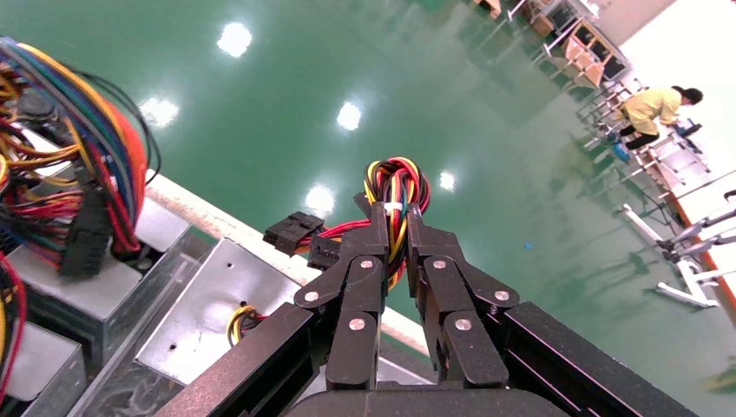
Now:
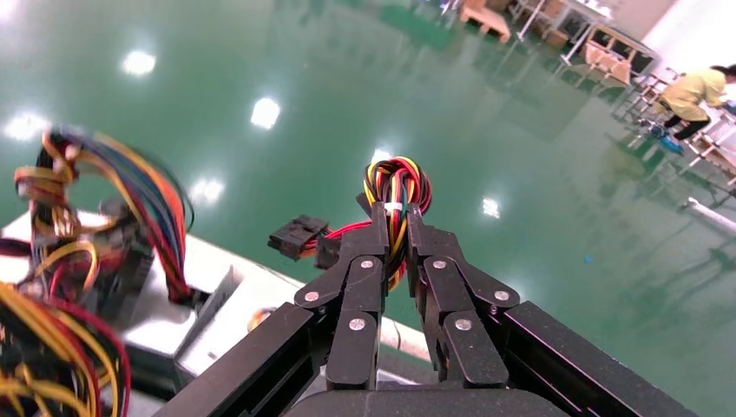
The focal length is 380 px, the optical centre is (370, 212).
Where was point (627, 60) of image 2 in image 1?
[601, 63]
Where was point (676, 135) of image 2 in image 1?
[627, 144]
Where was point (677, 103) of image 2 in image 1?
[635, 114]
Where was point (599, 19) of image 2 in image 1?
[586, 15]
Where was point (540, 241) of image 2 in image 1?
[487, 221]
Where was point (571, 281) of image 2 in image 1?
[507, 263]
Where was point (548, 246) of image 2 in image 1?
[493, 227]
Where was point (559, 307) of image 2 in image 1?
hidden
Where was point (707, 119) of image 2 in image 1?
[657, 134]
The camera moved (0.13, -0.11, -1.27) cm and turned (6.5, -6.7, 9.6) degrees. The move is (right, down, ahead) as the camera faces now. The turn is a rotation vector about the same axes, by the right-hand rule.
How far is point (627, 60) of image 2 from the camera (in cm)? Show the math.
Match in image 1: (601, 63)
Lens distortion: small
Without the rotation = (601, 63) rotated by (-6.5, 6.7, -9.6) degrees = (628, 61)
Disparity in x = 628 - 627 = 1 px, too small to triangulate
Estimated depth ~ 521.0 cm
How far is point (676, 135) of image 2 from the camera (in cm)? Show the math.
Match in image 1: (627, 144)
Lens distortion: small
Without the rotation = (627, 144) rotated by (-6.5, 6.7, -9.6) degrees = (678, 135)
Disparity in x = 678 - 676 = 2 px, too small to triangulate
Estimated depth ~ 397.9 cm
